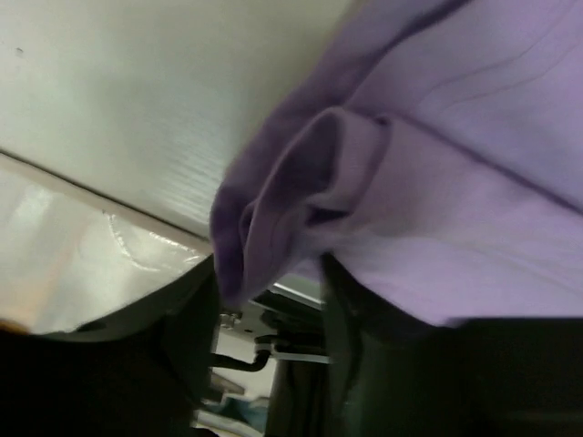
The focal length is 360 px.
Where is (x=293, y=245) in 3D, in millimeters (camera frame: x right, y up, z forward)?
(3, -8, 121)

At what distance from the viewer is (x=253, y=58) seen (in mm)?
83

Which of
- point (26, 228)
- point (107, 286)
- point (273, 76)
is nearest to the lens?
point (273, 76)

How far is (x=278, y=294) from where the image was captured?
19.7cm

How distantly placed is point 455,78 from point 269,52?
42 millimetres

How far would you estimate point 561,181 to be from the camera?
0.095 metres

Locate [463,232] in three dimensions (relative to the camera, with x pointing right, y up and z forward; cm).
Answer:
(5.5, -0.3, 11.0)

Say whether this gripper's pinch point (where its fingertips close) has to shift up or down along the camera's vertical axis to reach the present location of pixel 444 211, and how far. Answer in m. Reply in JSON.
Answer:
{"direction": "up", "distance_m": 0.020}

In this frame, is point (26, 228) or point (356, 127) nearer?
point (356, 127)

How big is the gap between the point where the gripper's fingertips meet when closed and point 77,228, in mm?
94

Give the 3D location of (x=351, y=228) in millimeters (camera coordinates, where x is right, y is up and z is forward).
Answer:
(21, -2, 112)

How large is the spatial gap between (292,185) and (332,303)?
3.8 cm

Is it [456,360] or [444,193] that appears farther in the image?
[444,193]

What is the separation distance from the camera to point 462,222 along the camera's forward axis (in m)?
0.106

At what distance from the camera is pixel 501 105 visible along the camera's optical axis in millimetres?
81

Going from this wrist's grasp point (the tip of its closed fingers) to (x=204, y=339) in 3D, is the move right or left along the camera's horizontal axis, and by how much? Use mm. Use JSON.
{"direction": "left", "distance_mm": 20}

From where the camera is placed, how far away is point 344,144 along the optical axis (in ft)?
0.301

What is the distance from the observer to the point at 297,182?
105 millimetres

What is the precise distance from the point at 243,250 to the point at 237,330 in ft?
0.468

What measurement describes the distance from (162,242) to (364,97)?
0.378 feet

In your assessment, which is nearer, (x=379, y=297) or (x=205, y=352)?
(x=379, y=297)

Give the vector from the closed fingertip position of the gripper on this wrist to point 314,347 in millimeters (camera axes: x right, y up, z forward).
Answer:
(23, -59, 66)

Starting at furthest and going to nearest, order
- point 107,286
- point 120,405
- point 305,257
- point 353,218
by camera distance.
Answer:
point 107,286 > point 305,257 > point 353,218 > point 120,405

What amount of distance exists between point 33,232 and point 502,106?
206 mm

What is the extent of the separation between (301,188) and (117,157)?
6.7 centimetres

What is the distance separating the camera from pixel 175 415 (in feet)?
0.279

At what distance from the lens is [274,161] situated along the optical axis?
4.09 inches
